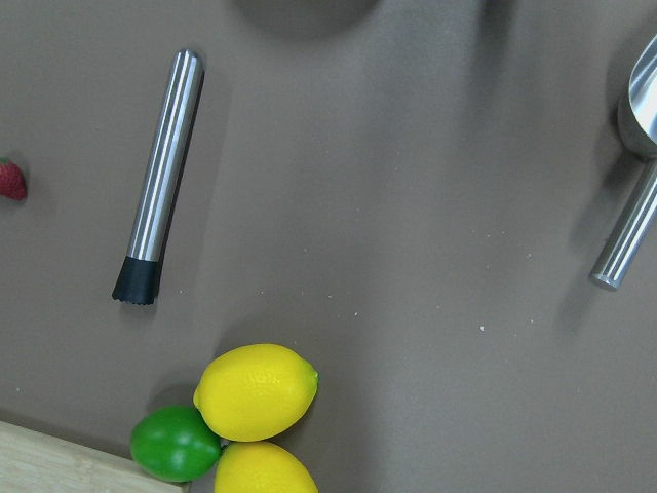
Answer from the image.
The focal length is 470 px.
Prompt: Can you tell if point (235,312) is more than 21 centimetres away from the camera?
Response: yes

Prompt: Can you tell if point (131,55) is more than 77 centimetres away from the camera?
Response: no

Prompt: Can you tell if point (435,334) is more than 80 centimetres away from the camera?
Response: no

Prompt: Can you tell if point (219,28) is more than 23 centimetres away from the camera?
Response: yes

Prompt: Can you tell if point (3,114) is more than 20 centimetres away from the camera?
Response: yes

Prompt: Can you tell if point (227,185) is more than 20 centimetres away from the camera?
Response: yes

